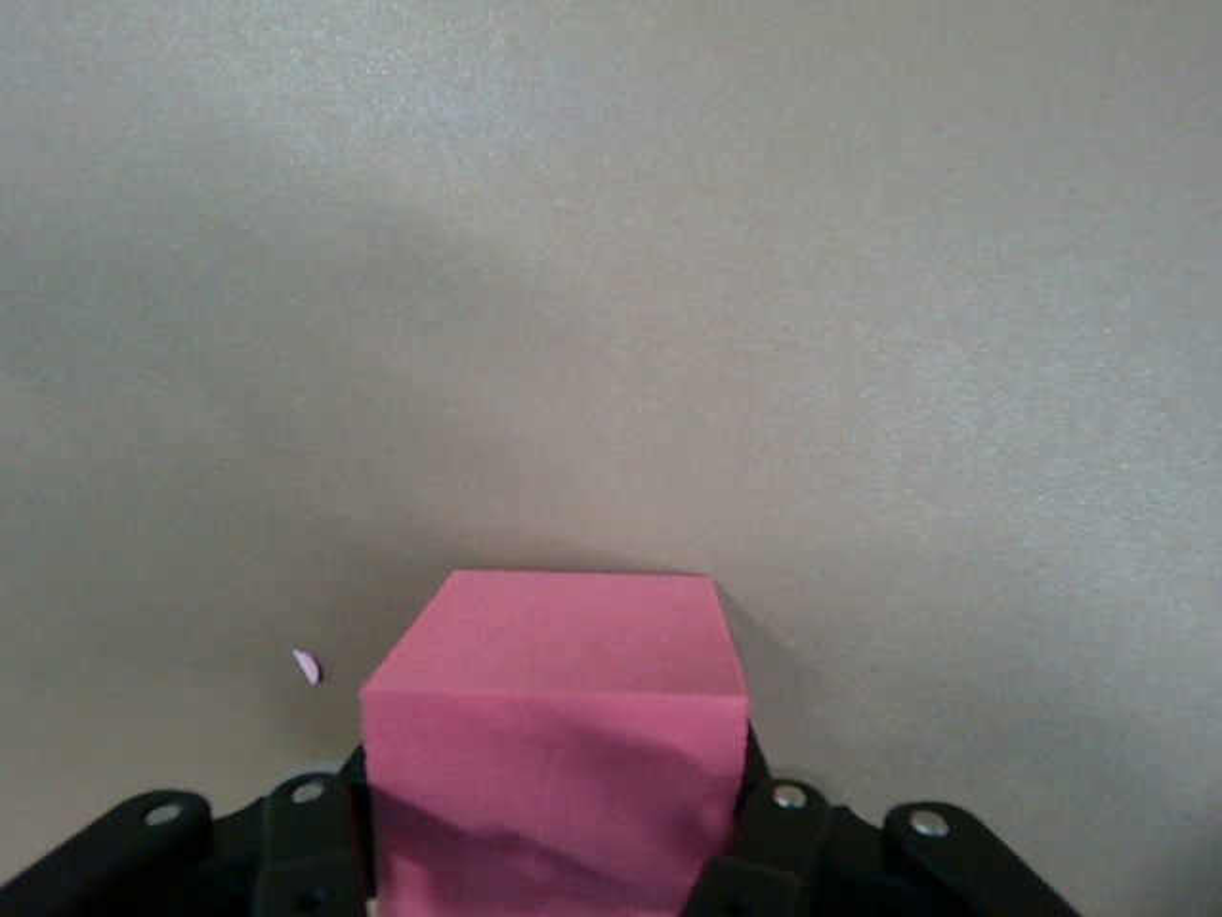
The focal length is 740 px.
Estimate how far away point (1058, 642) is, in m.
0.166
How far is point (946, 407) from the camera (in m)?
0.159
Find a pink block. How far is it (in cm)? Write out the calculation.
Position in the image: (554, 717)
Endpoints: (365, 744), (743, 744)
Apparent size = 743 - 365 = 378 px
Actual size ~ 5.7 cm
Distance from the camera = focal length * actual size / apparent size = 740 * 5.7 / 378 = 11.2 cm
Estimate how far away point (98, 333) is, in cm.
16.6
